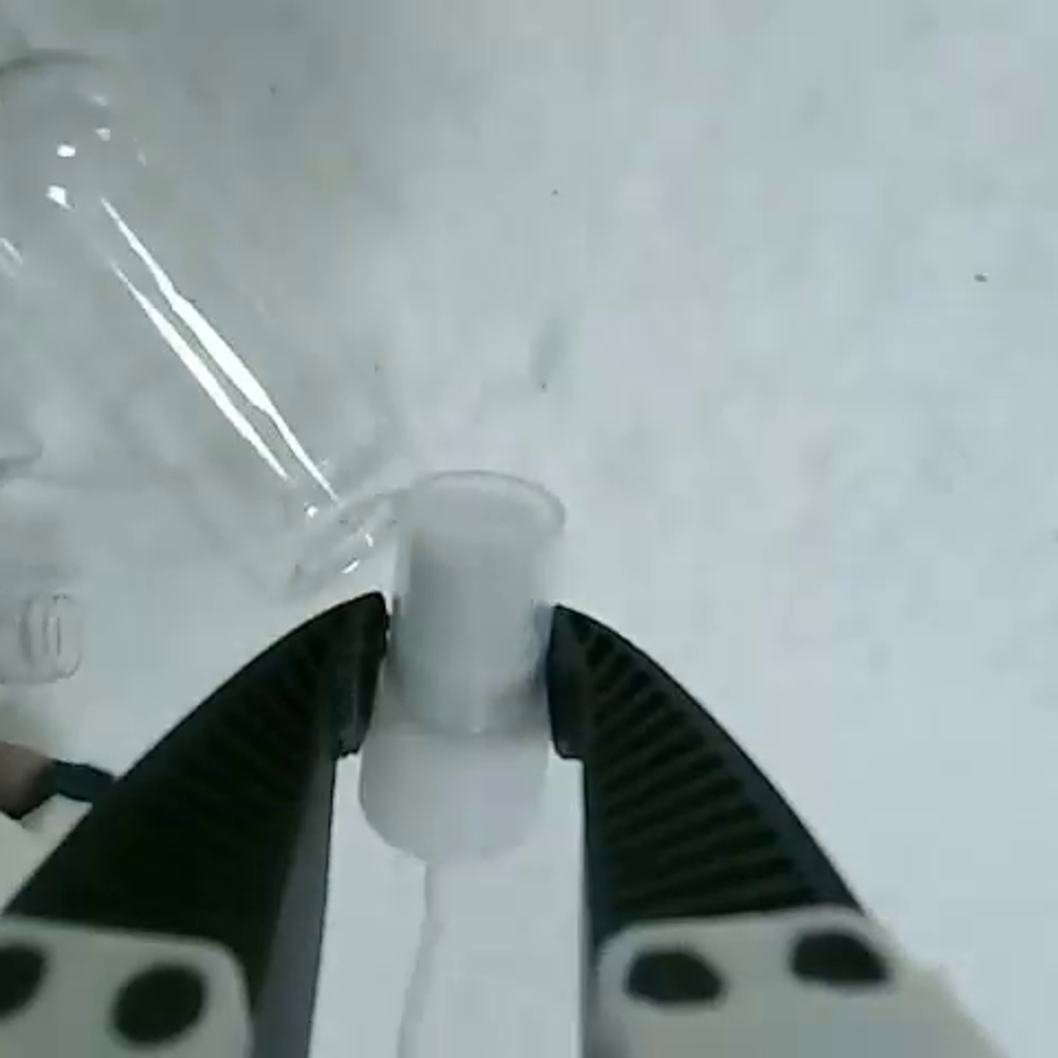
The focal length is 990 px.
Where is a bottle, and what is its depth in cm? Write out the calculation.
Pixel: (267, 439)
Edge pixels: (44, 352), (209, 202)
Size in pixels = sqrt((209 - 44)^2 + (352 - 202)^2) = 223 px
Real size: about 4.6 cm
Distance from the camera = focal length * real size / size in pixels = 990 * 4.6 / 223 = 20.4 cm
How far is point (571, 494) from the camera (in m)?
0.212
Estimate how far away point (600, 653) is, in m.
0.126
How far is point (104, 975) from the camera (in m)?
0.074
